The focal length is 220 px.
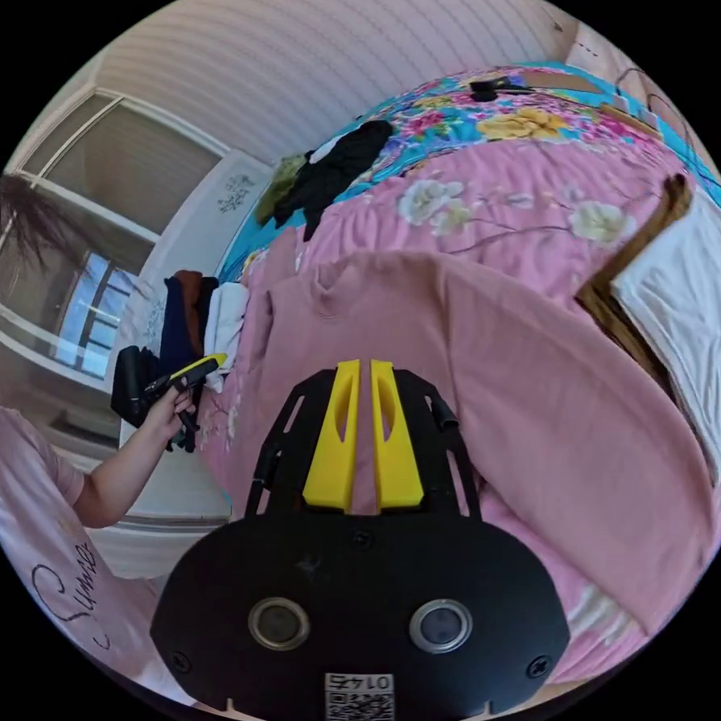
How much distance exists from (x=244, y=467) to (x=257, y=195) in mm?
1745

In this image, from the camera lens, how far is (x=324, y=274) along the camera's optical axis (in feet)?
1.418

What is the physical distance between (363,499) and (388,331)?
215 millimetres

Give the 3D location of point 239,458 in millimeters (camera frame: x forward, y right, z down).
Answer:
(453, -283, 227)

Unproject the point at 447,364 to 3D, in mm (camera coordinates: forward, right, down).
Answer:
(236, 95, 4)

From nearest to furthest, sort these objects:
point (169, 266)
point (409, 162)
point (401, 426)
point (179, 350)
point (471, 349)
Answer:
point (401, 426)
point (471, 349)
point (409, 162)
point (179, 350)
point (169, 266)

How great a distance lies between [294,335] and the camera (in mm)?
449

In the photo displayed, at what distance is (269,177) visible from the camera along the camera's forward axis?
1313 mm

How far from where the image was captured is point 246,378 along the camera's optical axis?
20.57 inches

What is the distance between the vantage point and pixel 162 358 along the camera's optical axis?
0.581 metres

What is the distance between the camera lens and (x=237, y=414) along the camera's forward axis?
499 mm

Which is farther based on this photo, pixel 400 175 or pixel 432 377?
pixel 400 175

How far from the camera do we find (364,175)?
50.8 cm

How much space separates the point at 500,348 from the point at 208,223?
168.2 cm

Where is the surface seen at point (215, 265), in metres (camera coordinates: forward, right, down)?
(1.175, -0.915, -0.594)

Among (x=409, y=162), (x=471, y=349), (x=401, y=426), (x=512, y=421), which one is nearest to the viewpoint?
(x=401, y=426)

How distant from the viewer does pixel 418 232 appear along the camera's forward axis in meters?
0.310

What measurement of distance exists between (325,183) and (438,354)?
0.705 metres

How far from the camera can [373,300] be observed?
0.336 m

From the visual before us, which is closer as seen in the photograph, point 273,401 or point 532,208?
point 532,208

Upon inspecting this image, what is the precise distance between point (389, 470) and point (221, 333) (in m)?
0.695

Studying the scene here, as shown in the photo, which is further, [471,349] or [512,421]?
[471,349]

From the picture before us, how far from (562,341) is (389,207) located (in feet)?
1.192
